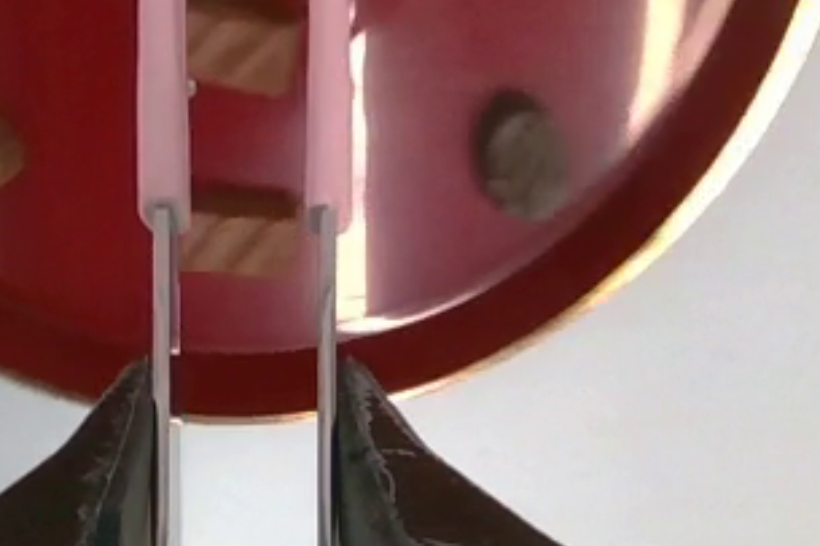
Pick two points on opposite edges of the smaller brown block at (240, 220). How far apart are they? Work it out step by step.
Real size ≈ 2.4 cm
Opposite edges: (240, 189), (240, 275)
Size in pixels = 275 - 189 = 86 px
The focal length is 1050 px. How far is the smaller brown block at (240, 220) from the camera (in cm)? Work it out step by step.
Distance = focal length * real size / size in pixels = 1050 * 2.4 / 86 = 29.3 cm
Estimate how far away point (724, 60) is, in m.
0.278
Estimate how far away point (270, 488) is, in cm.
33.8
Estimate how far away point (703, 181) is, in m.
0.275
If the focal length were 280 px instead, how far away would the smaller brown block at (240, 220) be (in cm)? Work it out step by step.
Distance = focal length * real size / size in pixels = 280 * 2.4 / 86 = 7.8 cm
